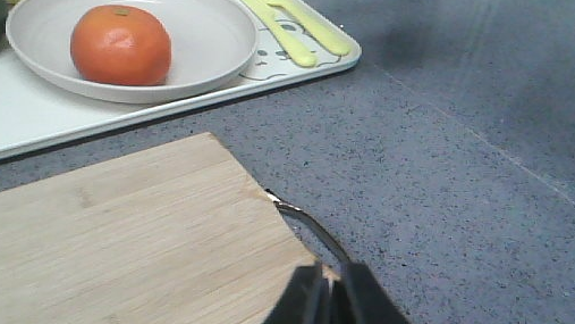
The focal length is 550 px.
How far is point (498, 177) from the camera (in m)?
0.438
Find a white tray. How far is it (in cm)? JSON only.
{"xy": [17, 111], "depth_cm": 39.7}
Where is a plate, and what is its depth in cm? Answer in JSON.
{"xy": [213, 34], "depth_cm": 52.8}
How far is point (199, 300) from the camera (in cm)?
29.2
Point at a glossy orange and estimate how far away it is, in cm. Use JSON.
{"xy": [120, 43], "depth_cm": 39.5}
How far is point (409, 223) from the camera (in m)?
0.382
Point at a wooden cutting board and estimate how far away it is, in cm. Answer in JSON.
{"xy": [120, 275], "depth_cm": 29.6}
